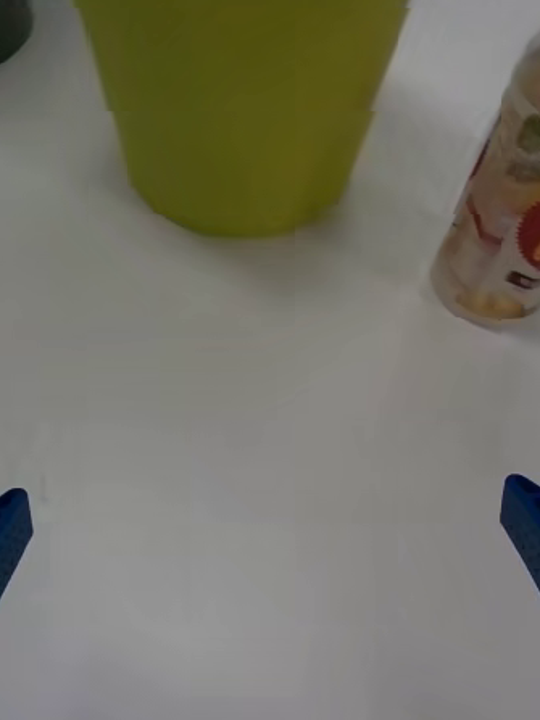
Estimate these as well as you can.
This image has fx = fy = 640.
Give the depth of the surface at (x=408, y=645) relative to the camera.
276 mm.
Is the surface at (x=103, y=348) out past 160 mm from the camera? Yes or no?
Yes.
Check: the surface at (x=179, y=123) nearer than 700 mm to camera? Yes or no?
Yes.
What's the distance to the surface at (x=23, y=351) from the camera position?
342 mm.
